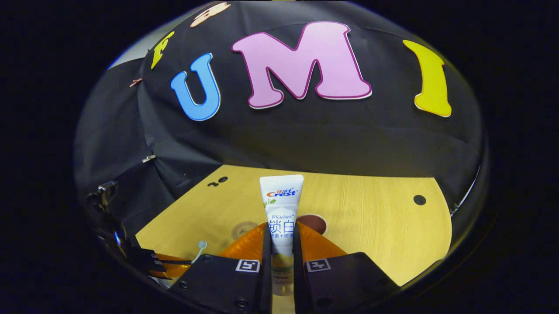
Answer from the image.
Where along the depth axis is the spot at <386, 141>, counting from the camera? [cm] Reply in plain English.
The depth is 34.1 cm.
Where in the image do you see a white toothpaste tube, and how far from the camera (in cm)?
<282, 205>, 13.1 cm
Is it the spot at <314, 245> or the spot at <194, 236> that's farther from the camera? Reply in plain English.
The farther one is the spot at <194, 236>.
